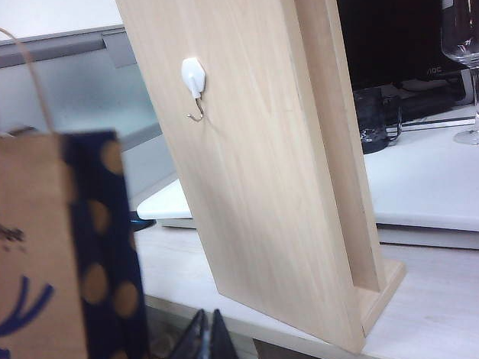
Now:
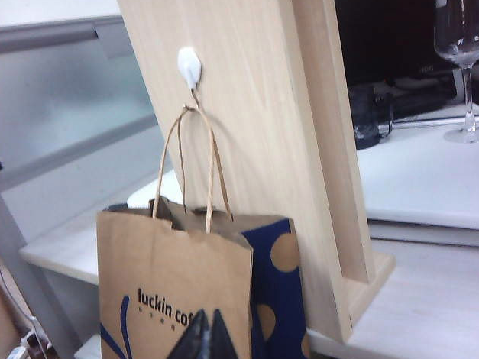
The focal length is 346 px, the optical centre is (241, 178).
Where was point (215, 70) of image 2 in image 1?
[219, 79]
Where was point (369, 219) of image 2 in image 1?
[379, 224]
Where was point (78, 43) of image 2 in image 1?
[85, 53]
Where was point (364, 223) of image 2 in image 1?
[373, 229]
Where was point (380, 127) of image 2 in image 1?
[388, 129]
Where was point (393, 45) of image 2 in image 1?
[399, 47]
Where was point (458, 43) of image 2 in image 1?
[466, 44]
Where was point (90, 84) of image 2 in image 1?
[98, 93]
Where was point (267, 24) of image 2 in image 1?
[271, 32]
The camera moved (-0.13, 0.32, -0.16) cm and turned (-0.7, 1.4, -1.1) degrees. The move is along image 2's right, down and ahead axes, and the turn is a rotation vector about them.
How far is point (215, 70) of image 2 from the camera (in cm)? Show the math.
Same point in image 1: (219, 79)
Lens distortion: small
With the camera's turn undone = (219, 79) rotated by (0.7, -1.4, 1.1) degrees = (212, 74)
Disparity in y = 74 - 70 = 4 px, too small to triangulate
Estimated depth ≈ 30.0 cm
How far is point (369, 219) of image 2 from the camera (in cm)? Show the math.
Same point in image 1: (379, 224)
Lens distortion: small
With the camera's turn undone = (379, 224) rotated by (0.7, -1.4, 1.1) degrees = (368, 222)
Disparity in y = 222 - 219 = 3 px, too small to triangulate
Estimated depth ≈ 43.7 cm
